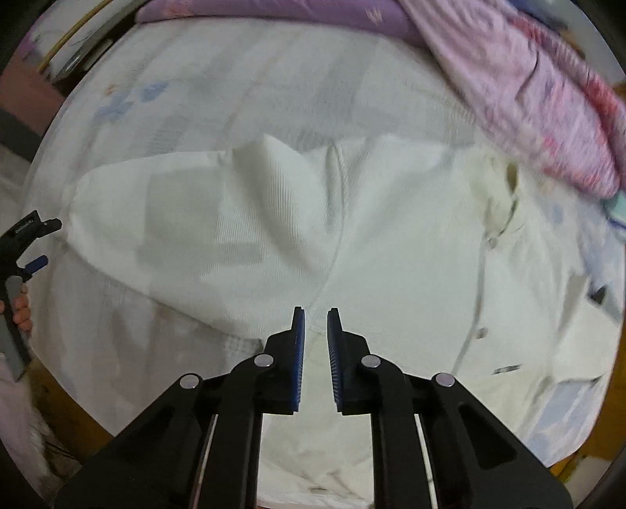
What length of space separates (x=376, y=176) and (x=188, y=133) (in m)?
0.28

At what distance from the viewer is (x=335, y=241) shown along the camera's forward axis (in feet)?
0.88

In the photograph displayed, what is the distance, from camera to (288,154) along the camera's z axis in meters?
0.26

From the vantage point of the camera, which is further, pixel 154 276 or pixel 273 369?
pixel 154 276

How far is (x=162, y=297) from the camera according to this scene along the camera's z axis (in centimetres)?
26.0

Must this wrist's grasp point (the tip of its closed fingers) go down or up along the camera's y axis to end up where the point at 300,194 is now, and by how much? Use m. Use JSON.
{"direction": "up", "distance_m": 0.106}

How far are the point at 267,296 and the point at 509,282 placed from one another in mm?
355

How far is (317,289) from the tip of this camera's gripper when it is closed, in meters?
0.13

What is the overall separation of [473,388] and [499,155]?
39.6 cm

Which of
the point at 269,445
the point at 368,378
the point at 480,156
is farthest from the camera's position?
the point at 480,156

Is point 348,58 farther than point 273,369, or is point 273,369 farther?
point 348,58

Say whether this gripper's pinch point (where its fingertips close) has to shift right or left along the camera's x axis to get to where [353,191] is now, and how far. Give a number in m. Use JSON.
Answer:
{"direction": "right", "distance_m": 0.048}

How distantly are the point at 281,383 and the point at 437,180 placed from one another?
1.063ft

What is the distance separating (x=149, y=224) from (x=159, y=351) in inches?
6.50

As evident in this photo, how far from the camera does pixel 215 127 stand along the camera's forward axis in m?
0.29

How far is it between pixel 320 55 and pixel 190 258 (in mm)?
398

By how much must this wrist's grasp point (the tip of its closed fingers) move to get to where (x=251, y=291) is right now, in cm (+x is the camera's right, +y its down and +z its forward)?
(-6.6, 0.0, 12.7)

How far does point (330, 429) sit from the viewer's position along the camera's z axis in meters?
0.24

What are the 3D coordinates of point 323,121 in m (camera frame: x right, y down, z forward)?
(0.017, -0.191, 0.301)

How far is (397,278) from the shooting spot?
0.885 ft

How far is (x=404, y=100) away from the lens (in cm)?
31.5

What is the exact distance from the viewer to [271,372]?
76mm

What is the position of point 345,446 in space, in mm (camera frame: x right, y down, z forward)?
(43, 240, 238)

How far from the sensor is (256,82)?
308mm

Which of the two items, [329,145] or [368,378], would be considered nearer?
[368,378]

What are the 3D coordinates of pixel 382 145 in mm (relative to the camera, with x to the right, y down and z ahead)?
(96, -153, 295)

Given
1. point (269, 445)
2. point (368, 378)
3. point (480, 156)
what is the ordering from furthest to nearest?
point (480, 156), point (269, 445), point (368, 378)
